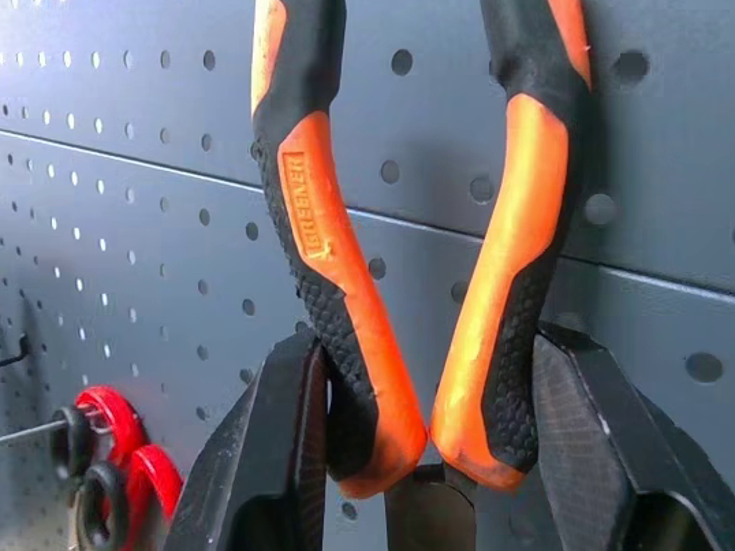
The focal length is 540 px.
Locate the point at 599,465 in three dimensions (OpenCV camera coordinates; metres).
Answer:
(0.028, 0.023, 0.064)

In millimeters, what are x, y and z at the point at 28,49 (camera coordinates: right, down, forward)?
(-149, -99, 237)

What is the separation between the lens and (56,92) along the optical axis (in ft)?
0.741

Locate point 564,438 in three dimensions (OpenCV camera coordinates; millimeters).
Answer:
(28, 23, 74)

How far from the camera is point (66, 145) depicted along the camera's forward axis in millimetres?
228

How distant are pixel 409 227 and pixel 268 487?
0.080 metres

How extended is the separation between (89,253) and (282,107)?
0.603ft

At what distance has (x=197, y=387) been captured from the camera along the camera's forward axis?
0.629 ft

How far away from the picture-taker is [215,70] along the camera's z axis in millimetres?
162

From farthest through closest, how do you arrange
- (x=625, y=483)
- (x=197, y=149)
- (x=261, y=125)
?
(x=197, y=149), (x=261, y=125), (x=625, y=483)

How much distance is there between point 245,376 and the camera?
0.568 feet

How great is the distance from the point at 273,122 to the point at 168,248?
125 mm

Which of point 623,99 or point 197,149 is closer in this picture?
point 623,99

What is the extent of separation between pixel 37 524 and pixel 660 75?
0.397m

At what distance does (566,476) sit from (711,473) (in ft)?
0.060

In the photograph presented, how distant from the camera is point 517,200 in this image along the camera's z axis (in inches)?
3.04

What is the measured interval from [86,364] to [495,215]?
0.230 m

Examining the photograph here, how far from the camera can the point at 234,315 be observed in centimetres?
17.2

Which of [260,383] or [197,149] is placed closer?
[260,383]

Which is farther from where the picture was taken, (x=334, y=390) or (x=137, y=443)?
(x=137, y=443)

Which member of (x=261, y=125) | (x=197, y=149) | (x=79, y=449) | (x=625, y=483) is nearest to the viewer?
(x=625, y=483)

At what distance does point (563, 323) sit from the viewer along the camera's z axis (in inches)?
4.30

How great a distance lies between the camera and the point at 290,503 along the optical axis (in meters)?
0.060
